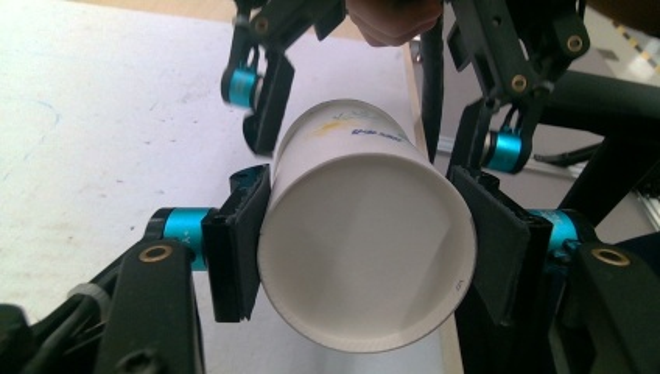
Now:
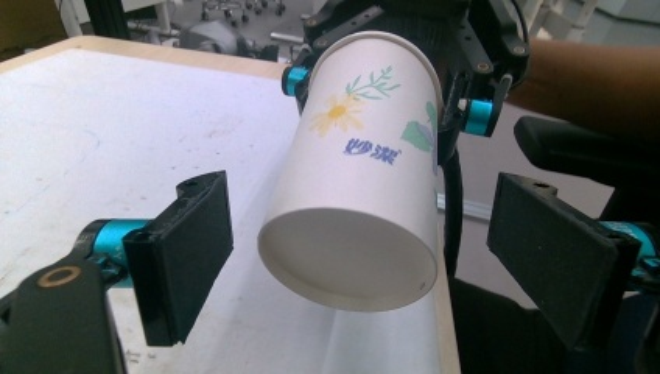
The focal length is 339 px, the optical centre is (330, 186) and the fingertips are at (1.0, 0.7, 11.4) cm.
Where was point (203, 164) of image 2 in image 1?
[180, 136]
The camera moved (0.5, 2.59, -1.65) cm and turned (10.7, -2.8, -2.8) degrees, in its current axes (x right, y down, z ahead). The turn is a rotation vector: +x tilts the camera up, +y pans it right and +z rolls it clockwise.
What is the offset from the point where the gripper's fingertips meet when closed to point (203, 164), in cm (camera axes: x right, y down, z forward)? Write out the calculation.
Match in image 1: (180, 136)
Lens distortion: small
Without the rotation = (180, 136) rotated by (-10.7, 2.8, 2.8) degrees = (202, 193)
Shift in y = 193 − 164 = 29 px
Pixels from centre = 193 − 186 = 7 px
Depth = (focal length × move down − pixels from centre × move ahead) ÷ shift = (339 × 2.59 − 7 × (-1.65)) ÷ 29 = (878.01 − (-11.55)) ÷ 29 = 889.56 ÷ 29 = 30.7 cm
Right of the camera = (x − centre x) × depth ÷ focal length = (203 − 330) × 30.7 ÷ 339 = -11.5 cm
Down from the camera = (y − centre y) × depth ÷ focal length = (164 − 186) × 30.7 ÷ 339 = -2.0 cm
Offset = (right, down, depth) − fingertips = (-11.5, -2.0, 30.7) − (1.0, 0.7, 11.4) = (-12.5, -2.7, 19.3) cm
Would the fingertips close on that exact spot? no
